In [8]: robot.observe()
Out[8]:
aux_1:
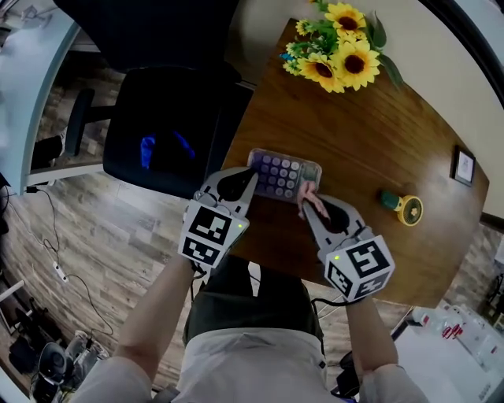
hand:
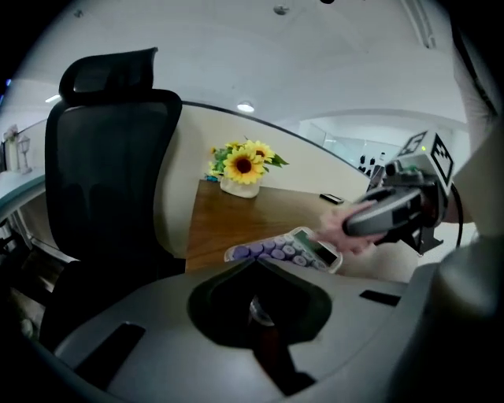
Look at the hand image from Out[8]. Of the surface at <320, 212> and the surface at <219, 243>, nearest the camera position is the surface at <219, 243>.
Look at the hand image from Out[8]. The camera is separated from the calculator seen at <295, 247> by 15.6 cm.
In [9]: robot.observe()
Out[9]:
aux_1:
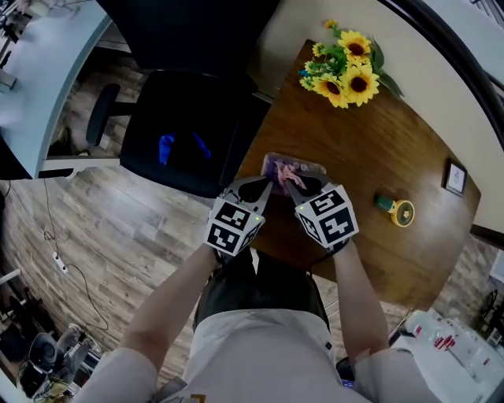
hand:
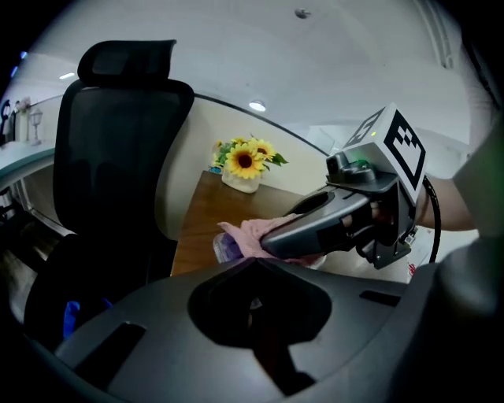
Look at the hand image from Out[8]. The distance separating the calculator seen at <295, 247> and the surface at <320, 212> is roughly 29.5 cm.
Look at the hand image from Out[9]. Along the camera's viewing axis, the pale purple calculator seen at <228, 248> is 12.9 cm out.
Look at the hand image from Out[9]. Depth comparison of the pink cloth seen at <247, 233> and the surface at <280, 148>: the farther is the surface at <280, 148>.
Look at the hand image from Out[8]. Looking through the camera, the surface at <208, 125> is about 36.2 cm away.
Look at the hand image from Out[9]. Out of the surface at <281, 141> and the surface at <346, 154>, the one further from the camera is the surface at <281, 141>.
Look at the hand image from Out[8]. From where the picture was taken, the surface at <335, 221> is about 12.5 cm away.
